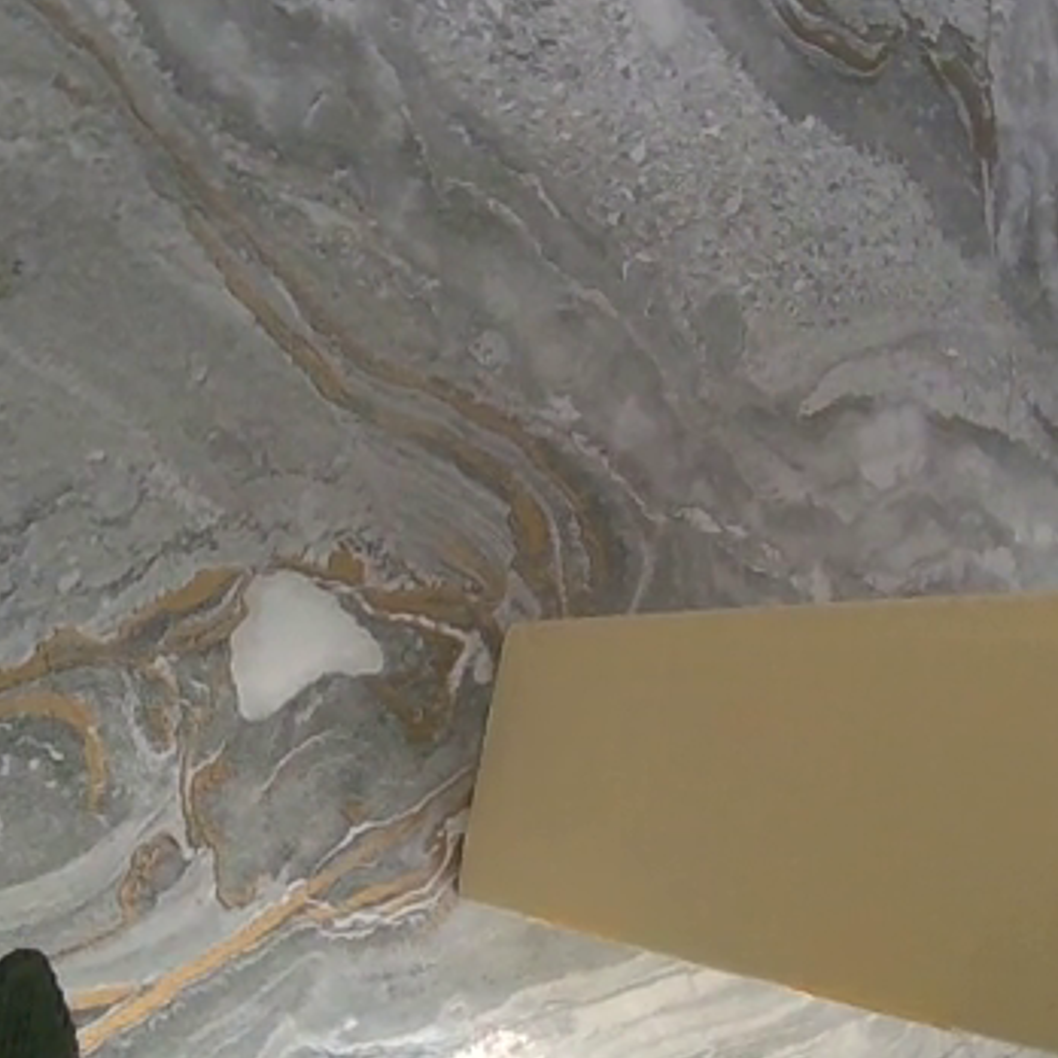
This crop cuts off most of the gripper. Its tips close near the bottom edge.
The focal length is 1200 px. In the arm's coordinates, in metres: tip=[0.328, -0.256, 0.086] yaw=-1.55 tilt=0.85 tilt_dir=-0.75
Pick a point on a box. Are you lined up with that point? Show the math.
Box: at (816, 807)
Spot straight below the gripper: (242, 922)
Error right in the picture ≈ 0.037 m
Error up in the picture ≈ 0.016 m
Picture right, in the arm's axes = (cos(yaw), sin(yaw)) = (cos(-1.55), sin(-1.55)) = (0.021, -1.000)
Picture up, in the arm's axes = (-sin(yaw), cos(yaw)) = (1.000, 0.021)
Move = error right × picture right + error up × picture up = 0.037 × (0.021, -1.000) + 0.016 × (1.000, 0.021) = (0.017, -0.037) m
New position = tip + move = (0.328, -0.256) + (0.017, -0.037) = (0.345, -0.293) m
Distance to move = √(0.017² + (-0.037)²) = 0.041 m
Lined up (within 0.02 m)? 0.041 ≥ 0.02, so no
